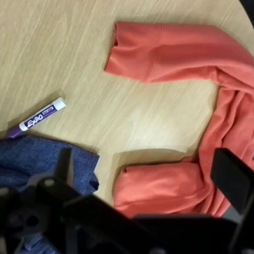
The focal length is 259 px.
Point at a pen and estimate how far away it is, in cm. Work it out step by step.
Position in the image: (36, 118)
Edges: (8, 135), (63, 101)
Apparent span = √((63 - 8)² + (135 - 101)²) = 65 px
Actual span ≈ 11.5 cm
Depth = focal length × actual span / apparent span = 259 × 11.5 / 65 = 45.8 cm
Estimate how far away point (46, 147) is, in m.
0.501
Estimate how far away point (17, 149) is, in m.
0.487
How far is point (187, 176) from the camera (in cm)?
57.9
